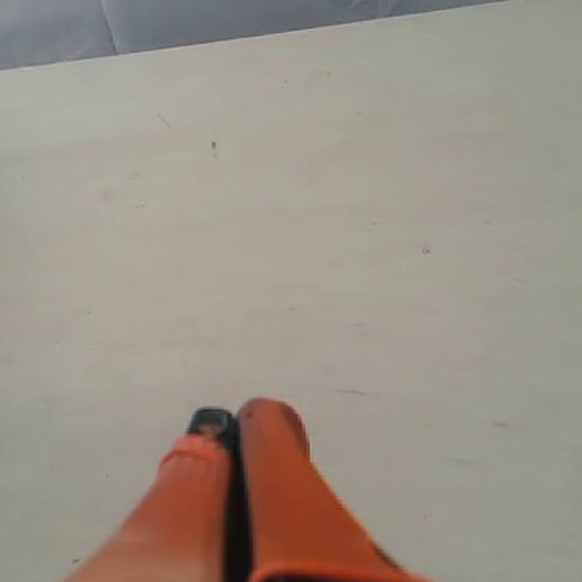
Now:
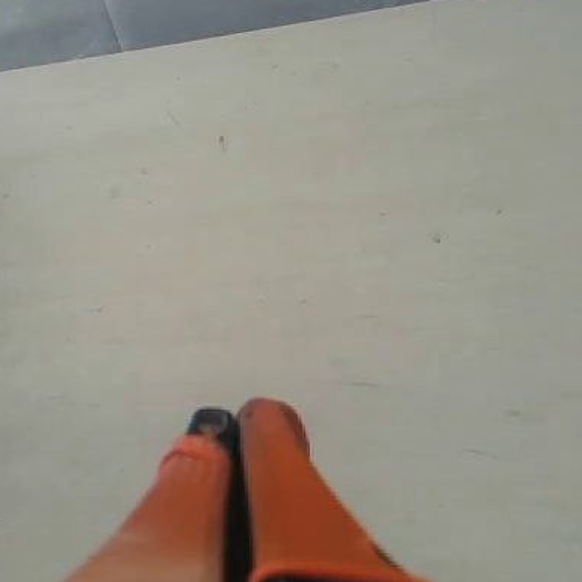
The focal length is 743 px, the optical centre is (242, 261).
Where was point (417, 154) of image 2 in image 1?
[409, 166]
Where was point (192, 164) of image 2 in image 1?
[185, 168]
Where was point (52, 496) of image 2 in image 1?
[35, 501]
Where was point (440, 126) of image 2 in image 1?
[433, 137]
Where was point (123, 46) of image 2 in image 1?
[118, 48]
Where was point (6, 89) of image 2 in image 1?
[0, 88]
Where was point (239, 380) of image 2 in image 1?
[226, 388]
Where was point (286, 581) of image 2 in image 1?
on the gripper
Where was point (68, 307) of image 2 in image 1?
[57, 310]
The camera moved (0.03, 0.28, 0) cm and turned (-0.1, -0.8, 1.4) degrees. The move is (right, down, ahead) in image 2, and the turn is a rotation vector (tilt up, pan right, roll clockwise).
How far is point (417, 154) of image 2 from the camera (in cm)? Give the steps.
In image 1: (409, 166)
Lens distortion: small
Without the rotation = (409, 166) rotated by (0.1, 0.8, -1.4) degrees = (418, 160)
Shift in y = 160 - 154 = 6 px, too small to triangulate
Estimated depth: about 45.0 cm
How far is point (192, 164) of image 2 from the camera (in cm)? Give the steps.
In image 1: (185, 168)
Lens distortion: small
Without the rotation = (185, 168) rotated by (0.1, 0.8, -1.4) degrees = (193, 168)
Shift in y = 168 - 164 = 4 px, too small to triangulate
Estimated depth: about 49.3 cm
